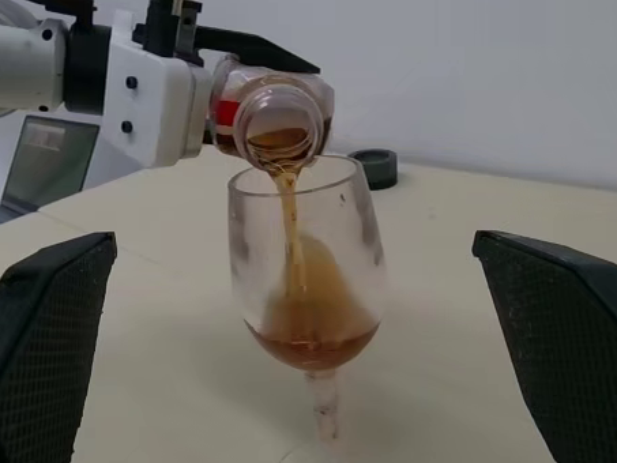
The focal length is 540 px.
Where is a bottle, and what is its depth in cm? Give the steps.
Location: (270, 116)
Edge pixels: (257, 167), (278, 72)
Span in the image = √((278 − 257)² + (167 − 72)²) = 97 px
True span ≈ 4.3 cm
Distance = focal length × true span / span in the image = 540 × 4.3 / 97 = 23.9 cm
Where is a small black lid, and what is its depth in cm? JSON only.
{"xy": [379, 161], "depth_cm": 66.7}
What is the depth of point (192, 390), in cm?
37.2
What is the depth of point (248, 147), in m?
0.236
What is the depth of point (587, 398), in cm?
7.0
